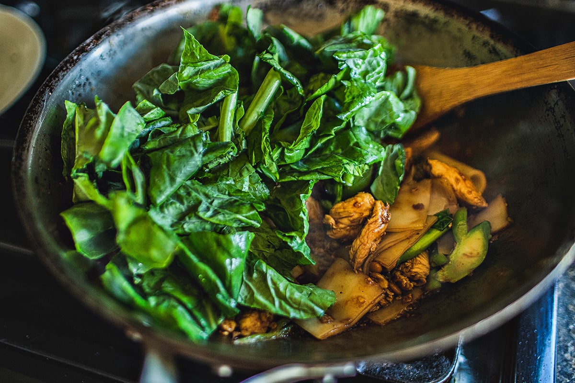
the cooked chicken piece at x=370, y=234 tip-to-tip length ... 4.9 cm
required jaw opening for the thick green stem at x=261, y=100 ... 1.1 cm
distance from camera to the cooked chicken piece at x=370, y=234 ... 33.5 cm
